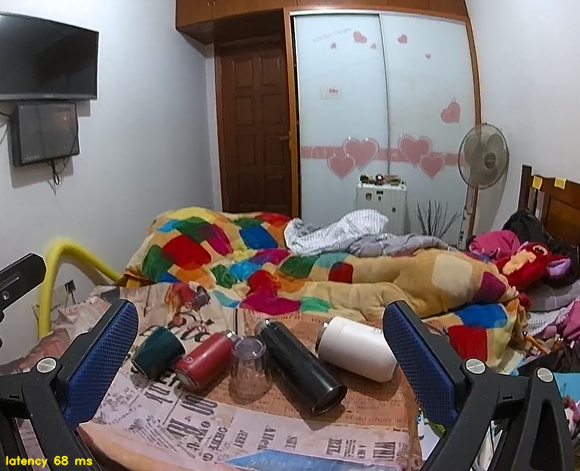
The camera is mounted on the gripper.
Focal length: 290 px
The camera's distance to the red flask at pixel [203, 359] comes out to 43.5 cm.
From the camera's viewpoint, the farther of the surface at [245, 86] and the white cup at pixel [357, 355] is the surface at [245, 86].
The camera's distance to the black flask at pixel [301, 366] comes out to 41.8 cm.
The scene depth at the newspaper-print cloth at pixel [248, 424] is 37.2 cm.
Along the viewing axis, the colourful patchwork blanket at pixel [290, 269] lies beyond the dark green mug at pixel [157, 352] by 57.1 cm.
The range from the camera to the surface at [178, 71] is 223.3 cm.
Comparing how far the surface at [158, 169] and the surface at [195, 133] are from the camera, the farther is the surface at [195, 133].
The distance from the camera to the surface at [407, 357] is 9.5 cm.
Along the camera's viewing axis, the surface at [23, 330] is 93.4 cm out.
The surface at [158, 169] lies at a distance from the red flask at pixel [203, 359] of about 205.6 cm.
